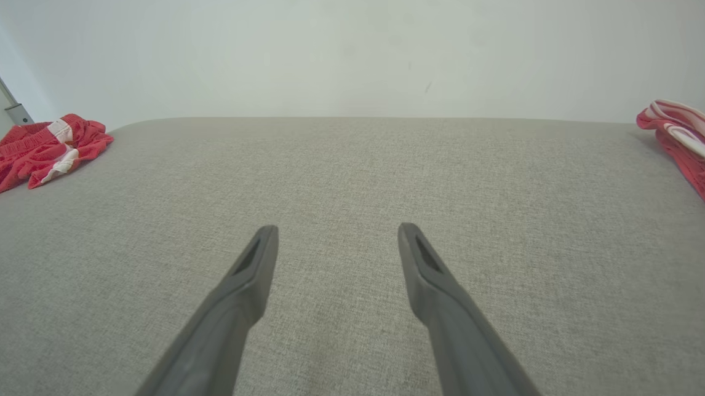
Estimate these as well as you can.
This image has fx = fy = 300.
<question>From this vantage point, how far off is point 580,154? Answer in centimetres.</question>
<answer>27.9 cm</answer>
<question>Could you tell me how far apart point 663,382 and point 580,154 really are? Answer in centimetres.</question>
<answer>21.3 cm</answer>
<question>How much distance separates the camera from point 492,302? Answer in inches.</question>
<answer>6.3 in</answer>
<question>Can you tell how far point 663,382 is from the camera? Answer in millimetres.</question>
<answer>119 mm</answer>
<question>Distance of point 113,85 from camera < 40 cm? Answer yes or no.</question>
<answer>no</answer>
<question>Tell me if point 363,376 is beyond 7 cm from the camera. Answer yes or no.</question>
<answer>yes</answer>
